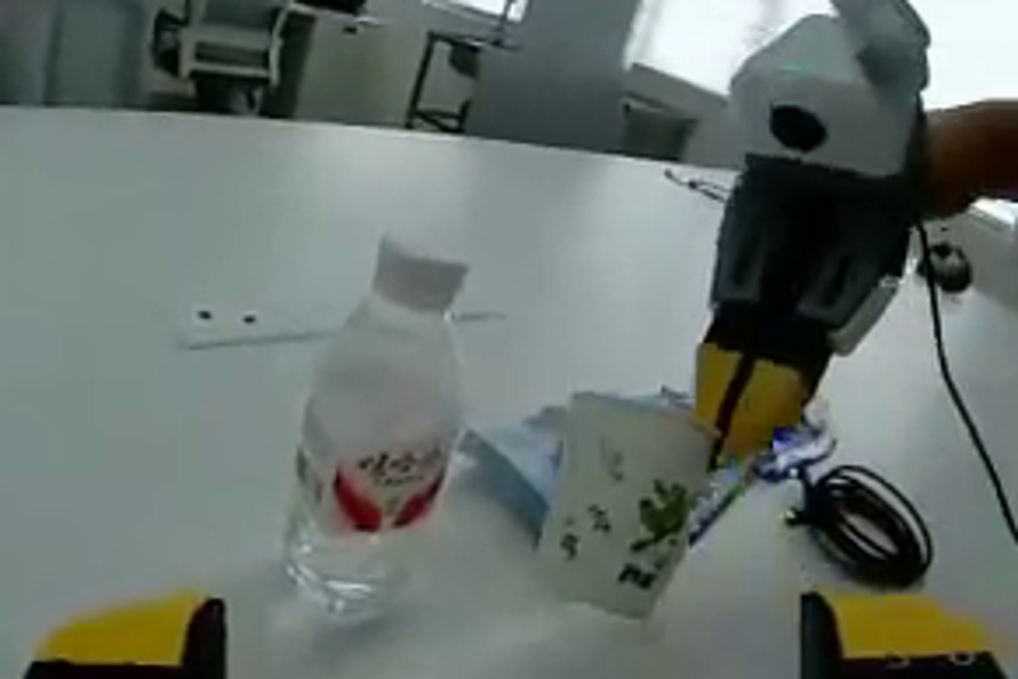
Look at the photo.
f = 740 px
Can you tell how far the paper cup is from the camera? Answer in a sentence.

It's about 305 mm away.

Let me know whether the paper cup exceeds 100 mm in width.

No

